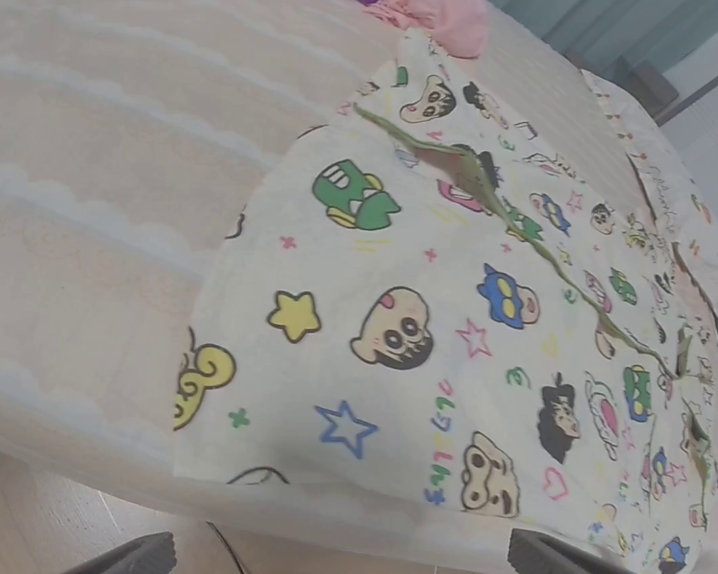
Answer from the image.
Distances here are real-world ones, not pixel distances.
1. distance the point at (x=227, y=132) and the point at (x=477, y=235)
16.0 cm
2. Can you tell how much farther the camera is from the point at (x=477, y=235) than from the point at (x=227, y=132)?
3.7 cm
3. how far apart the point at (x=330, y=241) and the point at (x=449, y=491)
13.4 cm
4. depth from camera for the point at (x=449, y=491)
14.5 cm
5. the depth at the point at (x=361, y=131)?
23.0 cm
6. Report the depth value at the point at (x=330, y=241).
17.2 cm
7. how far between the point at (x=56, y=126) and the point at (x=334, y=531)
24.6 cm
8. Tell me the distance from the camera to the point at (x=334, y=531).
13.6 cm
